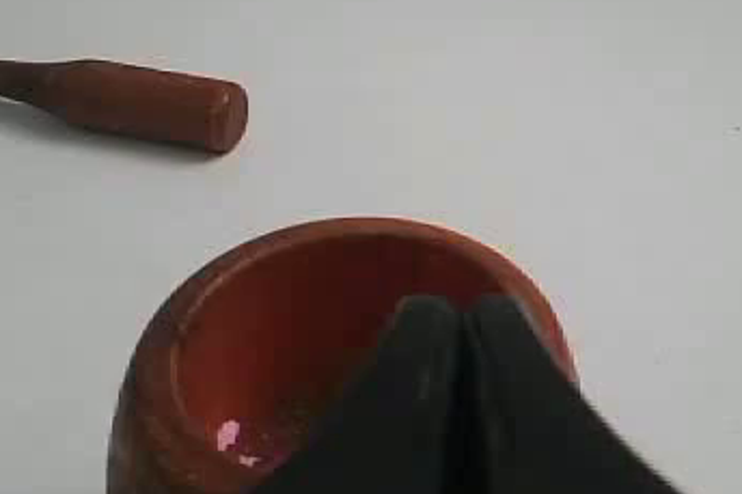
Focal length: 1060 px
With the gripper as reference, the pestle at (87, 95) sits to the left.
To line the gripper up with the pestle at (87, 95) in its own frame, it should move 15.1 centimetres left and 7.2 centimetres down.
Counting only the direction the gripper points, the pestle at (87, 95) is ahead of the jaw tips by 33.6 centimetres.
